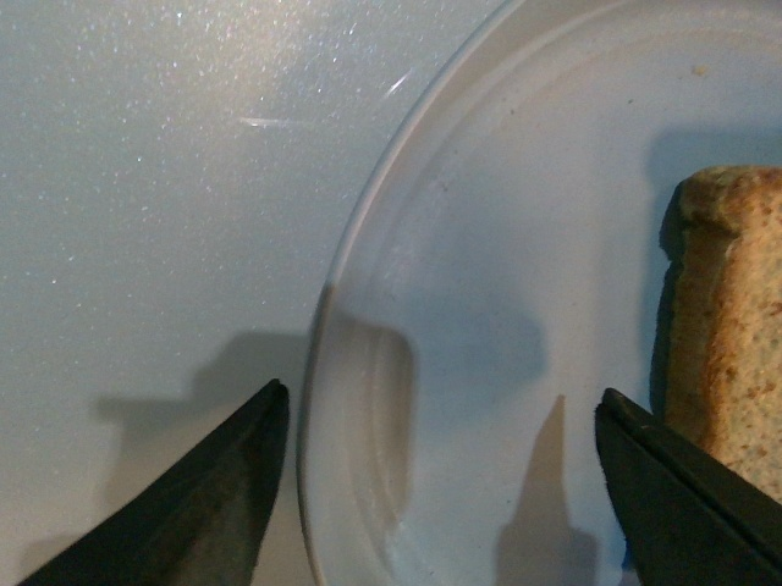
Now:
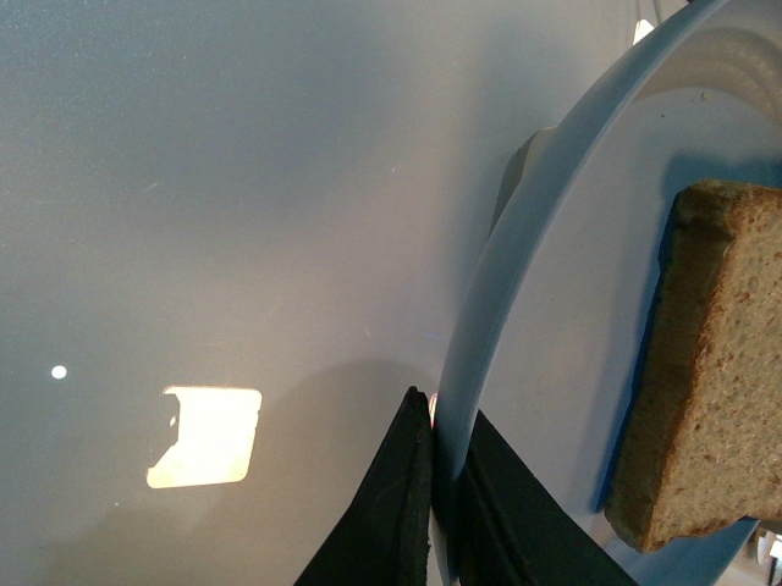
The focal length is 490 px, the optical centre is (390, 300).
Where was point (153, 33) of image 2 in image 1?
out of view
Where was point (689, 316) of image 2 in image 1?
moved
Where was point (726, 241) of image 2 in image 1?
moved
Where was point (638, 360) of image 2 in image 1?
moved
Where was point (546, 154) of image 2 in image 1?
moved
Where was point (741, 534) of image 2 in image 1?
out of view
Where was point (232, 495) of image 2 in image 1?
out of view
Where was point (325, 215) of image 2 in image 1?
out of view
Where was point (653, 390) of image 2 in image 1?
moved
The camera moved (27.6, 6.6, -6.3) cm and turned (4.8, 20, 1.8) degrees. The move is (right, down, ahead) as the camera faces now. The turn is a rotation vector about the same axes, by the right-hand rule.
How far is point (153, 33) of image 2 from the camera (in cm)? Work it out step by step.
Same point in image 1: out of view, so can't triangulate
Depth by eye ≈ 27.0 cm
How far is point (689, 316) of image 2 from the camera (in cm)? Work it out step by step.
Same point in image 1: it moved, so can't triangulate
Depth by eye ≈ 13.3 cm
